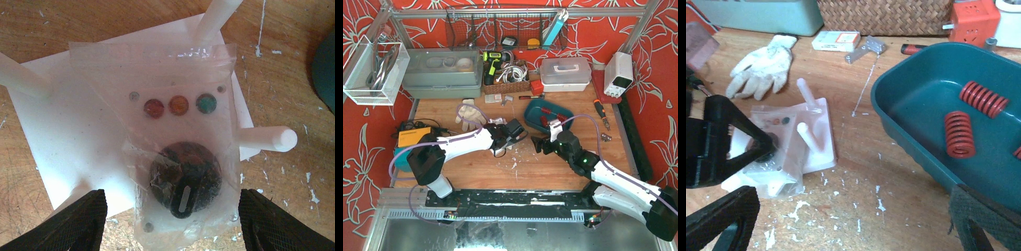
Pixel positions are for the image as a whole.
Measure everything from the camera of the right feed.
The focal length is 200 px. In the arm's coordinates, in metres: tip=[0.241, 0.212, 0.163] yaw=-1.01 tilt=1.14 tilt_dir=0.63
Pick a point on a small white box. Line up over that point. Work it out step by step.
Small white box: pixel (837, 40)
Spot straight below the gripper: (880, 243)
Offset right in the picture ~ -0.058 m
Offset up in the picture ~ 0.368 m
Picture right, in the arm's axes = (cos(yaw), sin(yaw)) = (cos(-1.01), sin(-1.01)) = (0.532, -0.847)
Picture up, in the arm's axes = (-sin(yaw), cos(yaw)) = (0.847, 0.532)
Move = offset right * picture right + offset up * picture up = -0.058 * (0.532, -0.847) + 0.368 * (0.847, 0.532) = (0.281, 0.245) m
Target = tip + move = (0.241, 0.212) + (0.281, 0.245) = (0.522, 0.457) m
Distance to move = sqrt(0.281**2 + 0.245**2) = 0.373 m
Lined up to begin with (within 0.02 m)? 0.373 >= 0.02, so no
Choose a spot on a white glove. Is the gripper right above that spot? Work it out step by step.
White glove: pixel (764, 65)
Spot straight below the gripper: (880, 243)
Offset right in the picture ~ -0.223 m
Offset up in the picture ~ 0.341 m
Picture right, in the arm's axes = (cos(yaw), sin(yaw)) = (cos(-1.01), sin(-1.01)) = (0.532, -0.847)
Picture up, in the arm's axes = (-sin(yaw), cos(yaw)) = (0.847, 0.532)
Move = offset right * picture right + offset up * picture up = -0.223 * (0.532, -0.847) + 0.341 * (0.847, 0.532) = (0.170, 0.370) m
Target = tip + move = (0.241, 0.212) + (0.170, 0.370) = (0.411, 0.582) m
Distance to move = sqrt(0.170**2 + 0.370**2) = 0.407 m
Lined up (within 0.02 m)? 0.407 >= 0.02, so no
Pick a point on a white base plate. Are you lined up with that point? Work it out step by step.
White base plate: pixel (823, 131)
Spot straight below the gripper: (880, 243)
Offset right in the picture ~ -0.070 m
Offset up in the picture ~ 0.142 m
Picture right, in the arm's axes = (cos(yaw), sin(yaw)) = (cos(-1.01), sin(-1.01)) = (0.532, -0.847)
Picture up, in the arm's axes = (-sin(yaw), cos(yaw)) = (0.847, 0.532)
Move = offset right * picture right + offset up * picture up = -0.070 * (0.532, -0.847) + 0.142 * (0.847, 0.532) = (0.083, 0.135) m
Target = tip + move = (0.241, 0.212) + (0.083, 0.135) = (0.324, 0.347) m
Distance to move = sqrt(0.083**2 + 0.135**2) = 0.158 m
Lined up (within 0.02 m)? 0.158 >= 0.02, so no
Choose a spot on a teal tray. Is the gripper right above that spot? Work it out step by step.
Teal tray: pixel (911, 112)
Spot straight below the gripper: (880, 243)
Offset right in the picture ~ 0.059 m
Offset up in the picture ~ 0.165 m
Picture right, in the arm's axes = (cos(yaw), sin(yaw)) = (cos(-1.01), sin(-1.01)) = (0.532, -0.847)
Picture up, in the arm's axes = (-sin(yaw), cos(yaw)) = (0.847, 0.532)
Move = offset right * picture right + offset up * picture up = 0.059 * (0.532, -0.847) + 0.165 * (0.847, 0.532) = (0.171, 0.038) m
Target = tip + move = (0.241, 0.212) + (0.171, 0.038) = (0.412, 0.250) m
Distance to move = sqrt(0.171**2 + 0.038**2) = 0.175 m
Lined up (within 0.02 m)? 0.175 >= 0.02, so no
